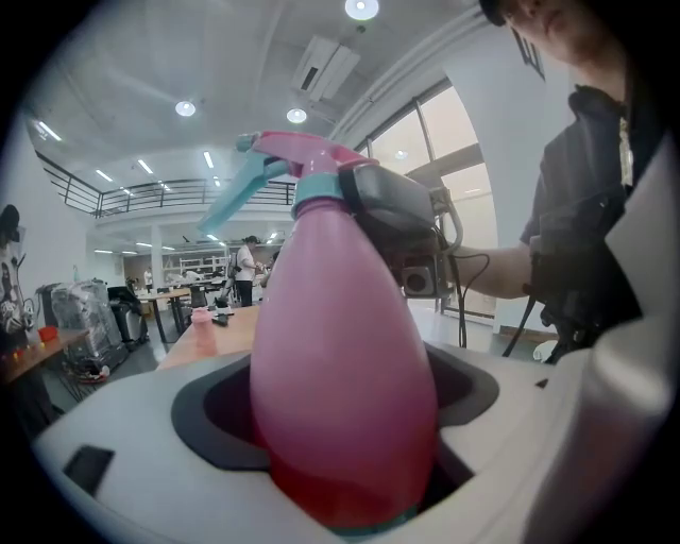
What depth does the camera see pixel (344, 364) at? Tell me briefly. -> 4.5 centimeters.
Could you work out the distance between pixel (380, 267) and pixel (310, 320)? Tell me briefly. -> That's roughly 3.3 centimeters.
I want the depth gap: how far behind pixel (321, 316) is pixel (239, 279)? Tell me briefly. -> 219.7 centimeters farther.
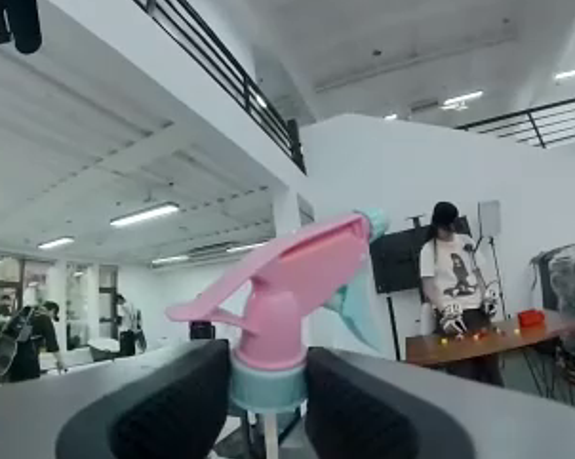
What depth does the camera see pixel (452, 181) at? Tell me briefly. -> 290.9 centimeters.
Could you work out the distance between pixel (307, 10) and pixel (507, 16)? Tell me briefly. -> That's roughly 330.1 centimeters.
I want the depth gap: how far behind pixel (307, 10) is pixel (456, 71)? Tell me briefly. -> 116.8 centimeters farther.
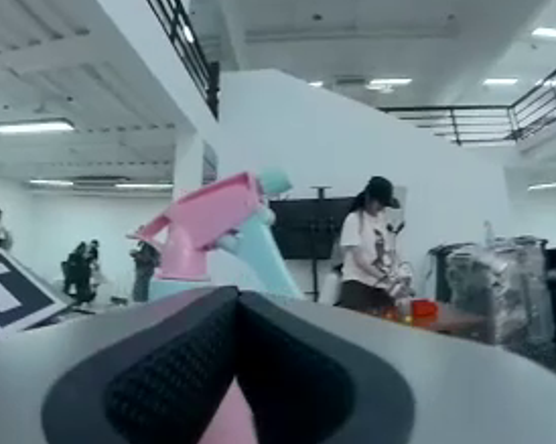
What depth does the camera see pixel (475, 195) at? Tell me briefly. -> 317.8 centimeters.
Could you work out the distance between pixel (441, 151) and pixel (492, 323)? Tell me briefly. -> That's roughly 198.1 centimeters.
I want the depth gap: how far behind pixel (471, 321) is pixel (492, 323)? Tell me briefly. -> 52.4 centimeters farther.
